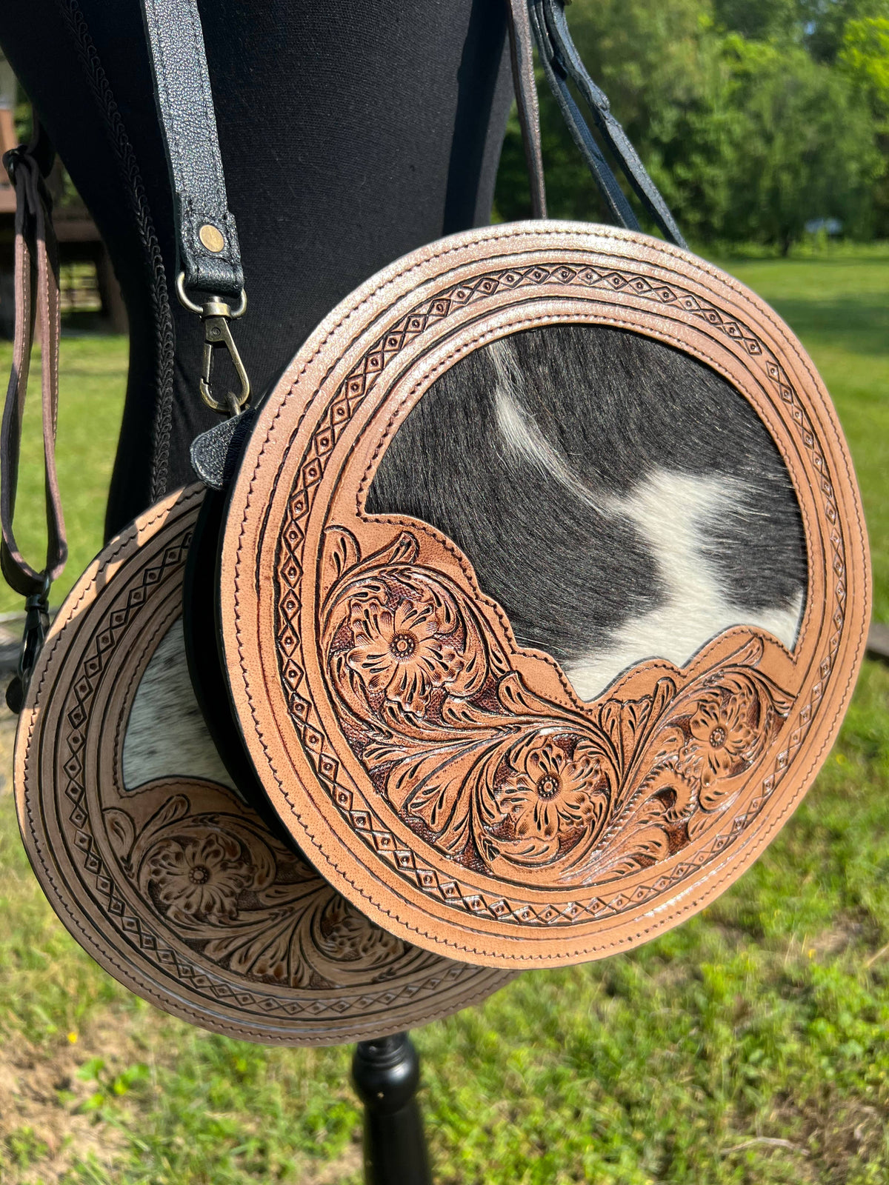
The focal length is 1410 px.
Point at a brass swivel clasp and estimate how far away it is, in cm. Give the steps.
Pixel: (217, 339)
Endpoints: (183, 274), (232, 415)
Span in pixels = √((232 - 183)² + (415 - 274)²) = 149 px
Physical span ≈ 4.6 cm
Distance = focal length · physical span / span in pixels = 1410 · 4.6 / 149 = 43.5 cm
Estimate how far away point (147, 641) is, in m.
0.474
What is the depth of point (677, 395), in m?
0.485
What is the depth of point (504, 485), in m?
0.459
